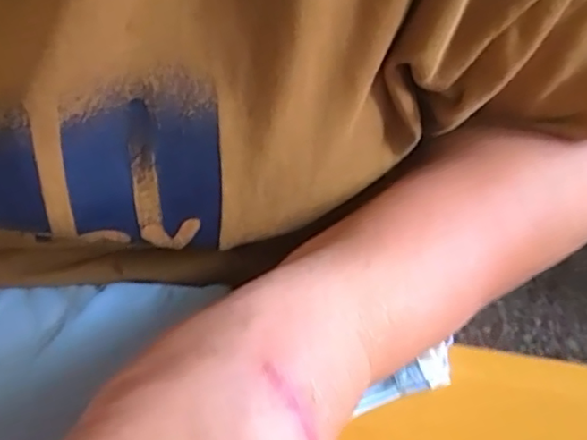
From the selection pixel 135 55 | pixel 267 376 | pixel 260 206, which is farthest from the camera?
pixel 260 206

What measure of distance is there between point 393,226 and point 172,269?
0.10 meters

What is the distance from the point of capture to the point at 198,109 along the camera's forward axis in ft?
0.55

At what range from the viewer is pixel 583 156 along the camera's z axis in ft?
0.80

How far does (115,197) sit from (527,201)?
5.80 inches

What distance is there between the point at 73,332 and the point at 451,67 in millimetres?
162

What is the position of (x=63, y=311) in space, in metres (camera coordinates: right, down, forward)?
(-0.093, 0.037, 0.221)

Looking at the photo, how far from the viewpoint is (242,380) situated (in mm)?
122

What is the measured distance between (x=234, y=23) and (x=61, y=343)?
0.13 meters

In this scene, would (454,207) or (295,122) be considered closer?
(295,122)

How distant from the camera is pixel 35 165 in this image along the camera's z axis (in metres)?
0.16

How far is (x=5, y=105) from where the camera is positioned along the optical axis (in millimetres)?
150

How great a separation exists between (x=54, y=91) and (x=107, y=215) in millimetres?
46

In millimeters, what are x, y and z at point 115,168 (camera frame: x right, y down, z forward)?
(-55, -16, 172)

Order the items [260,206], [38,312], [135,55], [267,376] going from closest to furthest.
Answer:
[267,376] → [135,55] → [260,206] → [38,312]

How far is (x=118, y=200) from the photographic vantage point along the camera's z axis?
178 mm

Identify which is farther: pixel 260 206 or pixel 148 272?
pixel 148 272

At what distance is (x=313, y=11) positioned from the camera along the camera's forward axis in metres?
0.16

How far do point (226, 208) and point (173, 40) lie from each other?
5.7 cm

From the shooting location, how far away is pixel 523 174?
0.23 metres

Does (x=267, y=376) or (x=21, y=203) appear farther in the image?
(x=21, y=203)

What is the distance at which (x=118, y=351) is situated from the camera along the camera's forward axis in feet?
0.68

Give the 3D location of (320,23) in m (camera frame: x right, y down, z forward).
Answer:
(0.007, -0.054, 0.160)
